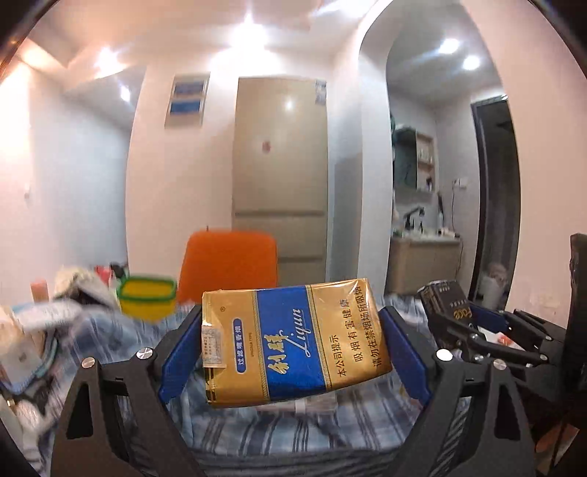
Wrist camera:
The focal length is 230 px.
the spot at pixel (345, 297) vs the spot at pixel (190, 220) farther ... the spot at pixel (190, 220)
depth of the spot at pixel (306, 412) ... 23 cm
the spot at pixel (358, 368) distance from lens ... 9 cm
